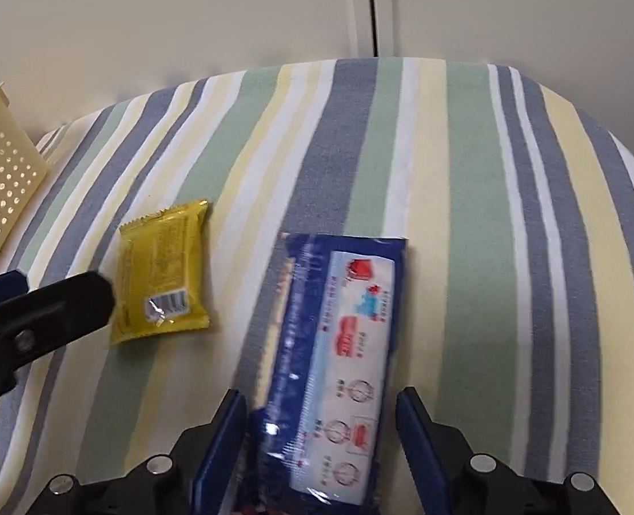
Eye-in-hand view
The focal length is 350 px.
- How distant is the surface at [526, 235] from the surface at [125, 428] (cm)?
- Straight line: 20.8 centimetres.
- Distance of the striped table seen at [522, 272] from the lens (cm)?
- Estimated at 14.1 centimetres.
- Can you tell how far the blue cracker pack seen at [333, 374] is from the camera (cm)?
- About 10.8 centimetres from the camera.
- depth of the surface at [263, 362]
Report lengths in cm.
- It's about 13.6 centimetres away.
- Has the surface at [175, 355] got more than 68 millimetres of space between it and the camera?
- yes
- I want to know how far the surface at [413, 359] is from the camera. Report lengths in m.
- 0.128 metres or so.
